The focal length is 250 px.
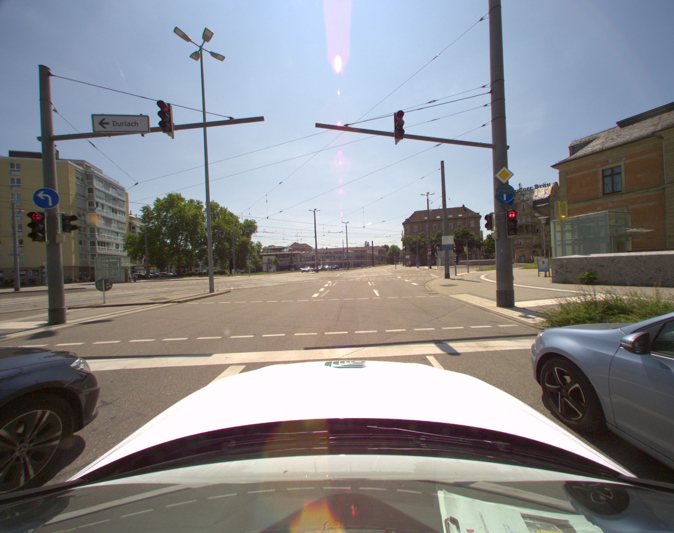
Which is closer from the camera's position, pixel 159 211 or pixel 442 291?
pixel 442 291

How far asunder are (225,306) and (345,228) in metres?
68.6

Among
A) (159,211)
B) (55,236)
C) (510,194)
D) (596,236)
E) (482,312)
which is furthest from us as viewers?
(159,211)

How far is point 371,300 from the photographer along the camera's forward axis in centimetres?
1081

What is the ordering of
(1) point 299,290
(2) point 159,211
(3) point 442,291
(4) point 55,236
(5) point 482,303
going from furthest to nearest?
(2) point 159,211, (4) point 55,236, (1) point 299,290, (3) point 442,291, (5) point 482,303

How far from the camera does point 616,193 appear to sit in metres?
23.0

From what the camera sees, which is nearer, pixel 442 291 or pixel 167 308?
pixel 167 308

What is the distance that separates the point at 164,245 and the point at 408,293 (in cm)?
6440

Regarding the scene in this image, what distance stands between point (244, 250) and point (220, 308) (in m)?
67.3

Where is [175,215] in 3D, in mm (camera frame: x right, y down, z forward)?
(-36027, -10665, 54517)

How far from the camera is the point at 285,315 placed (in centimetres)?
796

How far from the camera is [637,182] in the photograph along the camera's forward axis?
21.9 metres

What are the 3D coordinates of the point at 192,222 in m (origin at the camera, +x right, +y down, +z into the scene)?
(-33.58, -9.38, 56.70)

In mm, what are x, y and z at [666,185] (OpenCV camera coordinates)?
(25707, -6198, 19986)

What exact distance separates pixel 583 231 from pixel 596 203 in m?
9.71

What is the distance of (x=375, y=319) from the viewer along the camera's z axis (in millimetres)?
6890

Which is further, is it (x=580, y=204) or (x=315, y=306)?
(x=580, y=204)

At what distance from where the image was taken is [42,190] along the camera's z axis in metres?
7.16

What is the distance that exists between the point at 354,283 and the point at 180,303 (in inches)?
495

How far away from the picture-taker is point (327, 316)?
7612 mm

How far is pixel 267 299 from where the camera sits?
1228 centimetres

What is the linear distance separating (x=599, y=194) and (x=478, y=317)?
2782 cm

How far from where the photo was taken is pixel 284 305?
33.6 ft
